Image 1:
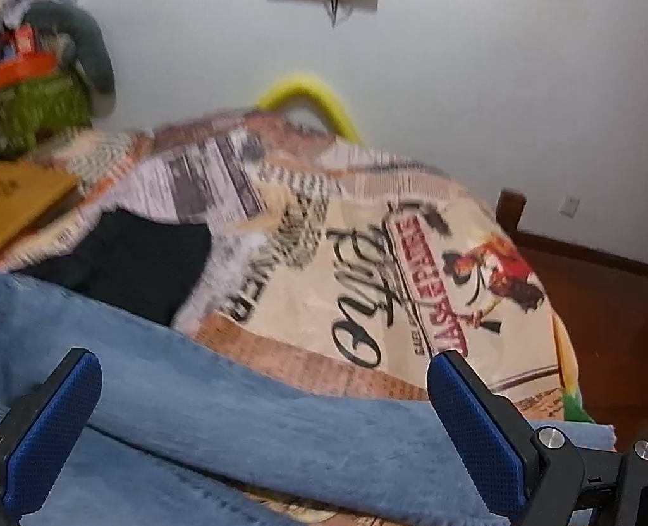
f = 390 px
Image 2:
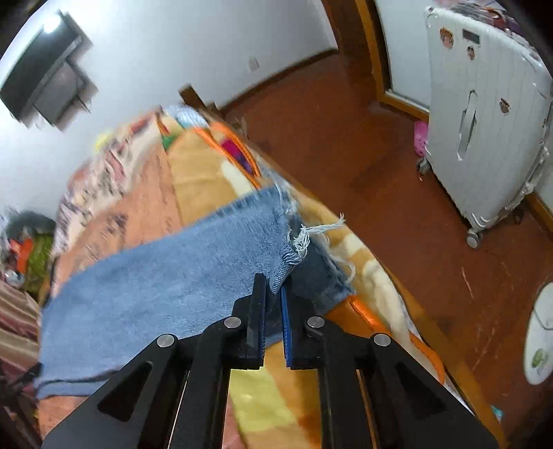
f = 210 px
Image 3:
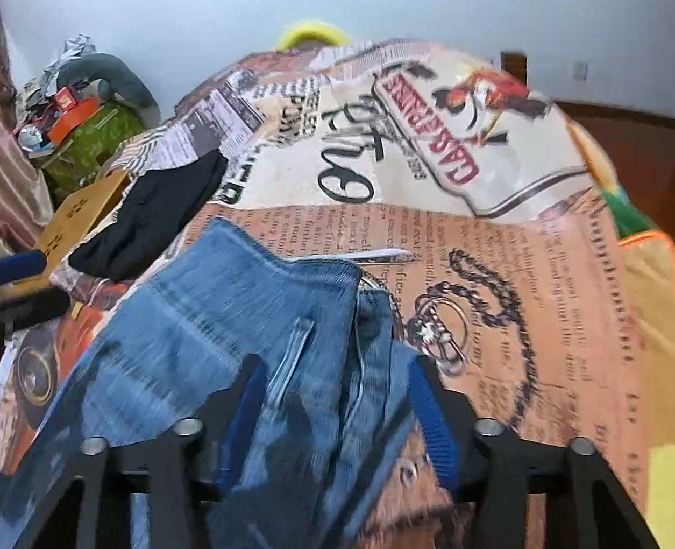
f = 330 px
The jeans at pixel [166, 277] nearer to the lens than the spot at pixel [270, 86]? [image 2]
yes
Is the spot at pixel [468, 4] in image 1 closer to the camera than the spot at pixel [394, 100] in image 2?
no
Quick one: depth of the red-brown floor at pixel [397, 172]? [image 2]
73.9 cm
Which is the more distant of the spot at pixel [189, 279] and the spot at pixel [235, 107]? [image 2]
the spot at pixel [235, 107]
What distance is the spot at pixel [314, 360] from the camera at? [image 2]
6.4 cm
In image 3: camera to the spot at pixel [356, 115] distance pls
44.6 cm
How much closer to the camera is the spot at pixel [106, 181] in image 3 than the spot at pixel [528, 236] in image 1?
91.5 cm
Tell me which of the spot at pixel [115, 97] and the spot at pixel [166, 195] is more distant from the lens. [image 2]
the spot at pixel [115, 97]
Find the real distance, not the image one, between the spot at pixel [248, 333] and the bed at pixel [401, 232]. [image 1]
30.1 cm
